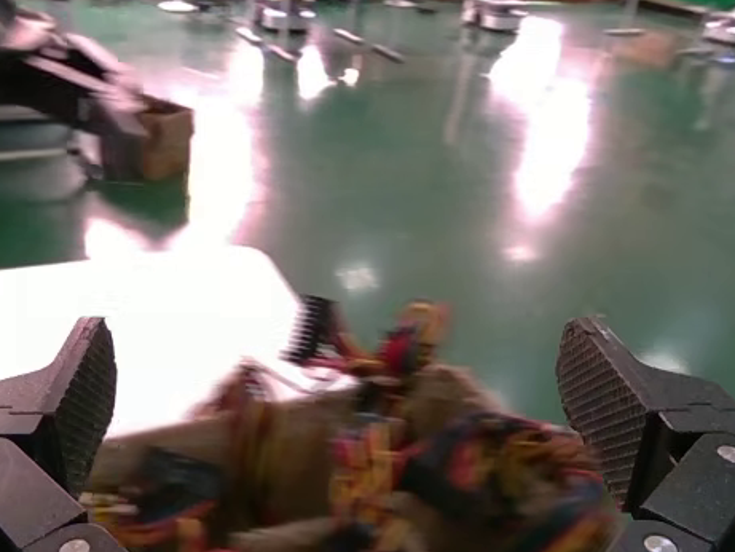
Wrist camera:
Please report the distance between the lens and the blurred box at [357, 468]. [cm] 37.0 centimetres
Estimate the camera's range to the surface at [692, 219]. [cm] 357.3 centimetres
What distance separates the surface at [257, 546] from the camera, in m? 0.364 metres
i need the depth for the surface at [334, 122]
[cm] 414.2 centimetres
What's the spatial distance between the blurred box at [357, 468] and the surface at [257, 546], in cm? 6.9 centimetres
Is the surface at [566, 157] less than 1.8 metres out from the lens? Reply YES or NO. NO
